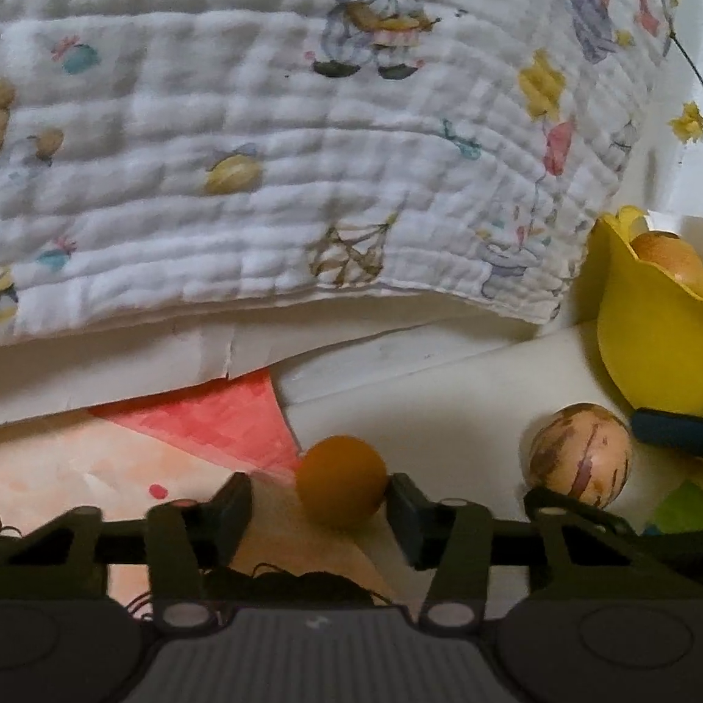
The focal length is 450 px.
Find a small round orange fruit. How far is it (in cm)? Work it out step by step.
Location: (342, 478)
Endpoints: (300, 502), (383, 461)
Size in the image = sqrt((383 - 300)**2 + (502 - 461)**2) = 93 px
Physical size ~ 3.2 cm
Depth = focal length * physical size / size in the image = 450 * 3.2 / 93 = 15.5 cm
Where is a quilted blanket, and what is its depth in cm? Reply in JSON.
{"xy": [61, 142], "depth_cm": 8.8}
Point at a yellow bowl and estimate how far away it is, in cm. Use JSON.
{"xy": [678, 351], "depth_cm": 17.6}
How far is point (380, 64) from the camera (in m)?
0.114
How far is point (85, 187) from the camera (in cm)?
9.8
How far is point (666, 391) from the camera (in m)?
0.192
